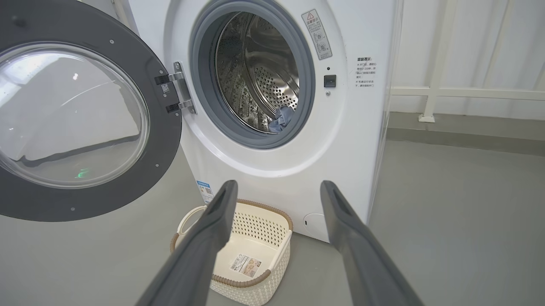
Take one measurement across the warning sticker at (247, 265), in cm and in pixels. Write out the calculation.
Actual size ≈ 7.2 cm
Edges: (234, 260), (258, 270)
Apparent size = √((258 − 234)² + (270 − 260)²) = 26 px
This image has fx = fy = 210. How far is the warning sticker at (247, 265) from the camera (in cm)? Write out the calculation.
Distance = focal length × actual size / apparent size = 210 × 7.2 / 26 = 58.2 cm
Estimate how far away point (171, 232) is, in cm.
70.5
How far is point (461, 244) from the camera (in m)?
0.52
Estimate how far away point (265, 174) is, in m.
0.55
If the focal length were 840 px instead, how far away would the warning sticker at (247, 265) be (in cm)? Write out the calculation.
Distance = focal length × actual size / apparent size = 840 × 7.2 / 26 = 232.6 cm
